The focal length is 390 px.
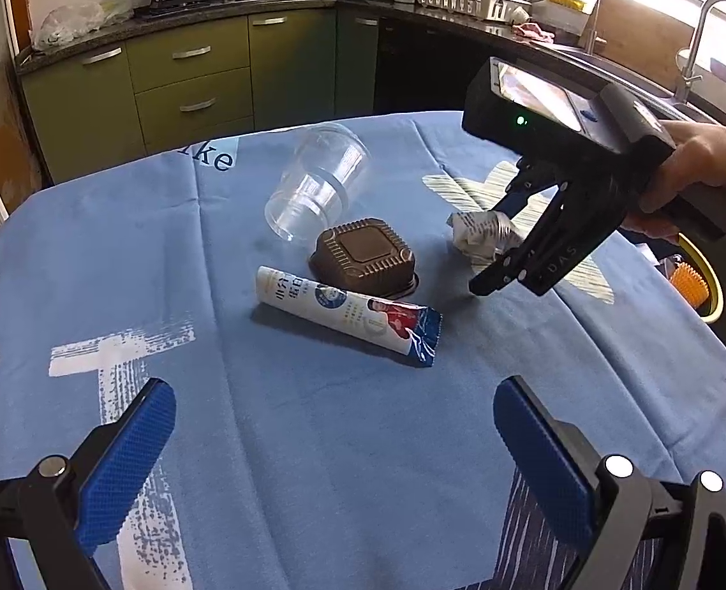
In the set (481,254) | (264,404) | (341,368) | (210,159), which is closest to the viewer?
(264,404)

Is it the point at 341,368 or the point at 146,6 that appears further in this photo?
the point at 146,6

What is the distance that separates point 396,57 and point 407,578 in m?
1.429

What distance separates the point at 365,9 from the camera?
1.177 m

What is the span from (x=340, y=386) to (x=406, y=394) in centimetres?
4.1

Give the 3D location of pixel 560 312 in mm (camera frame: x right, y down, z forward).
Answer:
(159, 15, 288)

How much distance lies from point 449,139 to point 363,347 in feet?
1.049

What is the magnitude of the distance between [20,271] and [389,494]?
0.358 m

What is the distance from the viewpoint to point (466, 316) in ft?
0.912

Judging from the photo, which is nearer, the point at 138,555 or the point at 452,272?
the point at 138,555

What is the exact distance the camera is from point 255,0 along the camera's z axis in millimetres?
1118

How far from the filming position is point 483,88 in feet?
0.577

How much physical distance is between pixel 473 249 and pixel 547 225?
8.3 cm

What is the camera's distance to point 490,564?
0.535 feet

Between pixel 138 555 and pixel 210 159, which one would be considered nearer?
pixel 138 555

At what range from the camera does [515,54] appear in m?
0.846

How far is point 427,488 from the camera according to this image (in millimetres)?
194

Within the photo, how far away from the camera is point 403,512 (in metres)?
0.183

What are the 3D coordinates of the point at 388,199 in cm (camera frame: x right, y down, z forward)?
(2.6, -9.2, 37.0)

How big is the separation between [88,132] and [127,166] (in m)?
1.098

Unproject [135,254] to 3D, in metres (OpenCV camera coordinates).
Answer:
(-0.191, -0.033, 0.290)

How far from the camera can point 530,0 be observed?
42.83 inches

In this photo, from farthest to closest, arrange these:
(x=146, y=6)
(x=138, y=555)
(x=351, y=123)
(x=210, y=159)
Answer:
1. (x=146, y=6)
2. (x=351, y=123)
3. (x=210, y=159)
4. (x=138, y=555)
